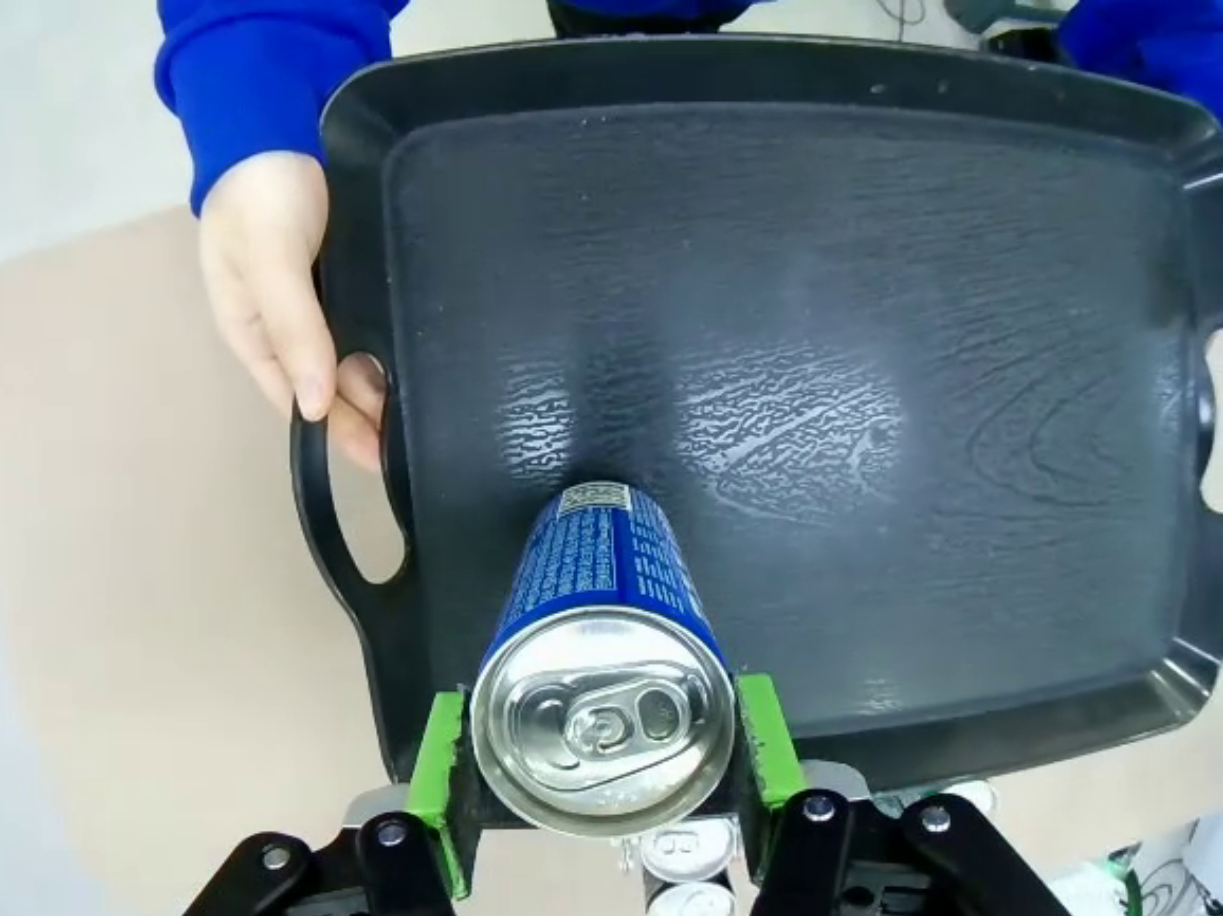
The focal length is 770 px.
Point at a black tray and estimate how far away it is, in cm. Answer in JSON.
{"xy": [877, 305], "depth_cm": 27.1}
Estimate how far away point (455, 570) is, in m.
0.31
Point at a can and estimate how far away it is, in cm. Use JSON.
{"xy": [604, 692], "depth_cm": 12.8}
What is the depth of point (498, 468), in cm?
29.8
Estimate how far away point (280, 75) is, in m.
0.23
